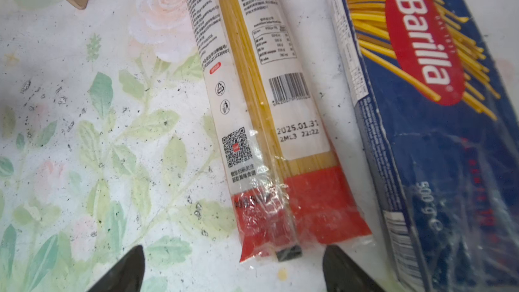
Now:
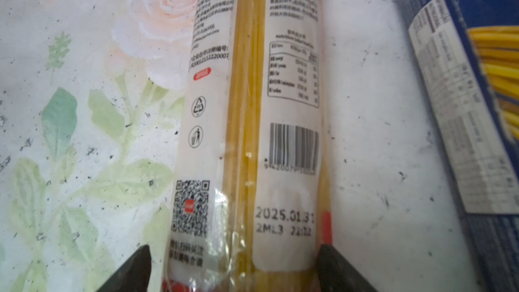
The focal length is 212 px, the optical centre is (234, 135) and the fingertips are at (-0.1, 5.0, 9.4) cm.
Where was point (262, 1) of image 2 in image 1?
[237, 7]
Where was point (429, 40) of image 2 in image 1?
[331, 3]
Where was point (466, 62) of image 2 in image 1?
[344, 14]
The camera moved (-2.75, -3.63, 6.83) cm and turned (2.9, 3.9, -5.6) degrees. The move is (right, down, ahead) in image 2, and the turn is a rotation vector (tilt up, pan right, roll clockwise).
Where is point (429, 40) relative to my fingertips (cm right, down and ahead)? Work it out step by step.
Same point in image 1: (331, 3)
Lens distortion: small
With the camera's turn undone = (331, 3) rotated by (-2.9, -3.9, 5.6) degrees = (323, 30)
Shift in x = 323 − 429 = -106 px
Pixels from centre = 323 − 234 = 89 px
Depth = (focal length × move right − pixels from centre × move ahead) / shift = (212 × (-2.75) − 89 × 6.83) / (-106) = (-583 − 607.87) / (-106) = -1190.87 / (-106) = 11.2 cm
Right of the camera ≈ 10.3 cm
Down from the camera ≈ -4.8 cm
From the fingertips = (right, down, depth) − fingertips = (10.3, -4.8, 11.2) − (-0.1, 5.0, 9.4) = (10.4, -9.8, 1.8) cm
Between the fingers? no
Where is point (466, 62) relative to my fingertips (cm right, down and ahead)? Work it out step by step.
Same point in image 1: (344, 14)
Lens distortion: small
With the camera's turn undone = (344, 14) rotated by (-2.9, -3.9, 5.6) degrees = (334, 41)
Shift in x = 334 − 466 = -132 px
Pixels from centre = 334 − 234 = 100 px
Depth = (focal length × move right − pixels from centre × move ahead) / shift = (212 × (-2.75) − 100 × 6.83) / (-132) = (-583 − 683) / (-132) = -1266 / (-132) = 9.6 cm
Right of the camera = (x − centre x) × depth / focal length = (466 − 234) × 9.6 / 212 = 10.5 cm
Down from the camera = (y − centre y) × depth / focal length = (62 − 135) × 9.6 / 212 = -3.3 cm
From the fingertips = (right, down, depth) − fingertips = (10.5, -3.3, 9.6) − (-0.1, 5.0, 9.4) = (10.6, -8.3, 0.2) cm
Between the fingers? no
